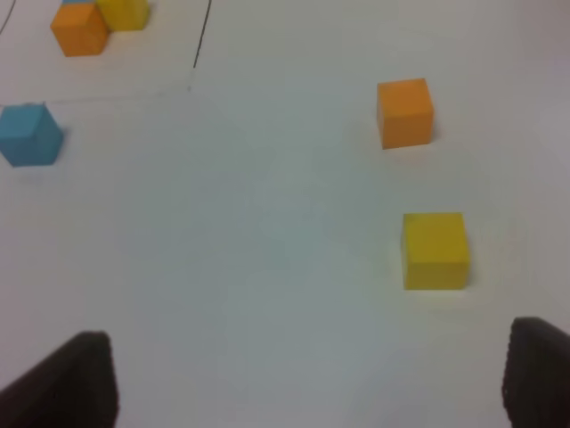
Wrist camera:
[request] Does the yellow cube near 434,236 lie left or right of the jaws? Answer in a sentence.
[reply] The lateral correction needed for the yellow cube near 434,236 is to the right.
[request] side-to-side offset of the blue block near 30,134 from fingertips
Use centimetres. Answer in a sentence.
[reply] Measured sideways from the fingers, the position of the blue block near 30,134 is 19.4 cm to the left.
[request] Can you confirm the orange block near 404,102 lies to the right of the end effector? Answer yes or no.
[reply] yes
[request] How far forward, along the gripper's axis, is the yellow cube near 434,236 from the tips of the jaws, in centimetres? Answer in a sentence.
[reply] Moving straight along its axis, the tool tip reaches the level of the yellow cube near 434,236 after 21.3 cm.
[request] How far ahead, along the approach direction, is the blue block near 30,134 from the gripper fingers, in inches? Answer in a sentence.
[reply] Ignoring sideways offset, the blue block near 30,134 is ahead of the fingertips along the approach axis by 12.9 in.
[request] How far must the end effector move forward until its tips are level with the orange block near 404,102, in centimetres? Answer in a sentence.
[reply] For the fingertips to be even with the orange block near 404,102, the arm must advance 32.4 cm.
